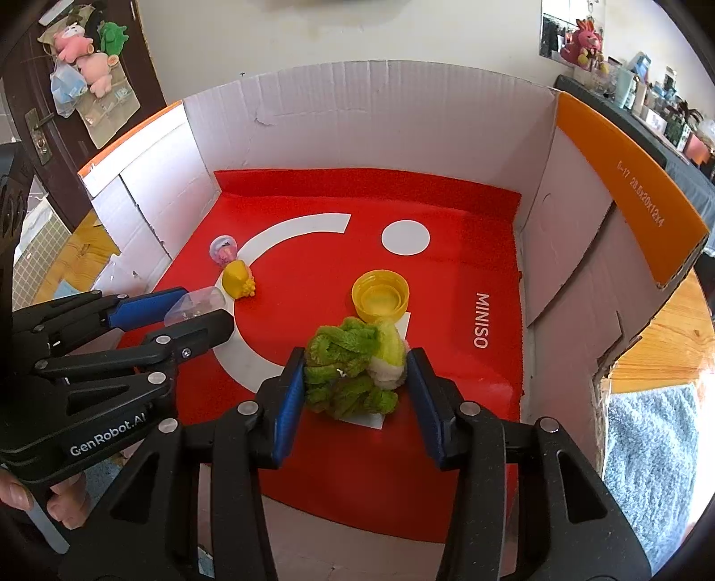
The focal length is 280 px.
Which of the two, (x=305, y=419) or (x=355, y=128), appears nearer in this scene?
(x=305, y=419)

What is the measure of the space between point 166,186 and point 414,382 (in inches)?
8.88

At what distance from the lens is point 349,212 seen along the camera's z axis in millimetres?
200

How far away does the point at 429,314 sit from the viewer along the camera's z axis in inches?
5.68

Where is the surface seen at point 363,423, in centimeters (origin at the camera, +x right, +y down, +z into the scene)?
(0.4, 6.1, 11.2)

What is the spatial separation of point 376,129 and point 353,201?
2.38 inches

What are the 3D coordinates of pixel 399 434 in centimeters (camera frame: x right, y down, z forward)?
(1.9, 6.5, 10.7)

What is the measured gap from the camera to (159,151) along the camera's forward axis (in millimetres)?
158

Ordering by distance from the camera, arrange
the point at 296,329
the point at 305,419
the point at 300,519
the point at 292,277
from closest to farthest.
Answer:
1. the point at 300,519
2. the point at 305,419
3. the point at 296,329
4. the point at 292,277

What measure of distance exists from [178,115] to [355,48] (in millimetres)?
982

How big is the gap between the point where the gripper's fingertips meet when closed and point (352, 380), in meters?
0.022

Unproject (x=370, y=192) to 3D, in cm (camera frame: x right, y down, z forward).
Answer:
(1.1, -6.9, 19.8)

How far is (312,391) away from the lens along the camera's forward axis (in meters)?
0.105

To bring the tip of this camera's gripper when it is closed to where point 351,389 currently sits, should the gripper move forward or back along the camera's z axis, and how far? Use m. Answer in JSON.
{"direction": "back", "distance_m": 0.023}

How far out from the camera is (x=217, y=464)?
50mm

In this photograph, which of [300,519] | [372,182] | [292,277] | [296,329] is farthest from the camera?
[372,182]

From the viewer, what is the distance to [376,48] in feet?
2.466

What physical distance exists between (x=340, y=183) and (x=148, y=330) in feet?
0.587

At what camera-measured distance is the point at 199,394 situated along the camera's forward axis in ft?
0.411

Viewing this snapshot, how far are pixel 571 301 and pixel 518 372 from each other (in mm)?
44

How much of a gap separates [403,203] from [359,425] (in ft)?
0.499

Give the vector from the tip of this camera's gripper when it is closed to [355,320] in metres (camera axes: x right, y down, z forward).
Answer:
(-0.001, -0.021, -0.009)

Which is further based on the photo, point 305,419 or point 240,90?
point 240,90

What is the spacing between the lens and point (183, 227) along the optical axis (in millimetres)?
203

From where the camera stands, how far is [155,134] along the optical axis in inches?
5.76

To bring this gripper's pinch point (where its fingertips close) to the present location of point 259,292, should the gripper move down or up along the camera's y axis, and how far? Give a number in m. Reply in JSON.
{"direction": "up", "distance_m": 0.032}

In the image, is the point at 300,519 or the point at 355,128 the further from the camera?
the point at 355,128
